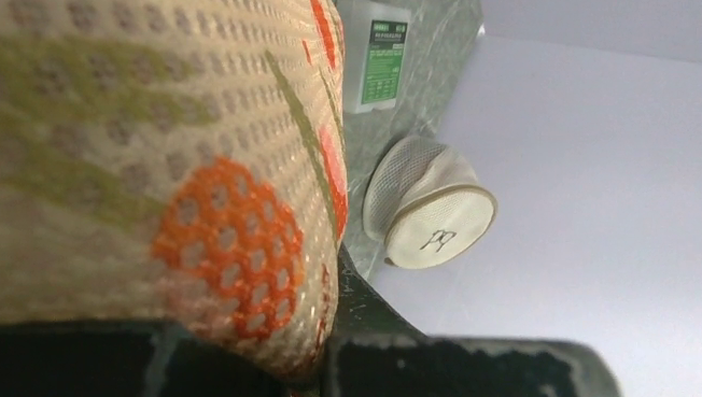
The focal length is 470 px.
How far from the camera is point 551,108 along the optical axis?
762 mm

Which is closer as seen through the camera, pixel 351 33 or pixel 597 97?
pixel 351 33

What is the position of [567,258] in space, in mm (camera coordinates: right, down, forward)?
(315, 88, 689)

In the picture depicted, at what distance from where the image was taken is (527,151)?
0.758 meters

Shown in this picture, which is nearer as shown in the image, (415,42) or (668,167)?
(415,42)

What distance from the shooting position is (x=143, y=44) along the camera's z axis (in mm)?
43

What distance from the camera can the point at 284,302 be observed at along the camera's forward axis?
63mm

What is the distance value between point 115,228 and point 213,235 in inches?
0.43

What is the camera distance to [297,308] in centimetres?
6.7

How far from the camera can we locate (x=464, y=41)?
75.1 cm

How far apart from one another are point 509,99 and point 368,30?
0.445 m

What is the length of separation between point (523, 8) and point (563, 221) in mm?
337

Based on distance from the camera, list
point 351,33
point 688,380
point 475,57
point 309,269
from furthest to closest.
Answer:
point 475,57 > point 688,380 > point 351,33 > point 309,269

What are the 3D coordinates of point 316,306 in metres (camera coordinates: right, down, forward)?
(-0.005, 0.017, 0.072)

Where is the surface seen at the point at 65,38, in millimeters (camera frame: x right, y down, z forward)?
(-24, -14, 38)

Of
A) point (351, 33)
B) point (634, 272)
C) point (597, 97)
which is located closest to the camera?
point (351, 33)

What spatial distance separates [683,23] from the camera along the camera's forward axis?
632 millimetres

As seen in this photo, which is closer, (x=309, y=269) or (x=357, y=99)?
(x=309, y=269)

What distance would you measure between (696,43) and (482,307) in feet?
1.568

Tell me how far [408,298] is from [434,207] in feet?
0.810

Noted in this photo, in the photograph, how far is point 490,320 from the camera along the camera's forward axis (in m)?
0.706

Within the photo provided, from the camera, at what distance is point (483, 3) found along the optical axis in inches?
30.03

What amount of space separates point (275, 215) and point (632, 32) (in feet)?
2.604
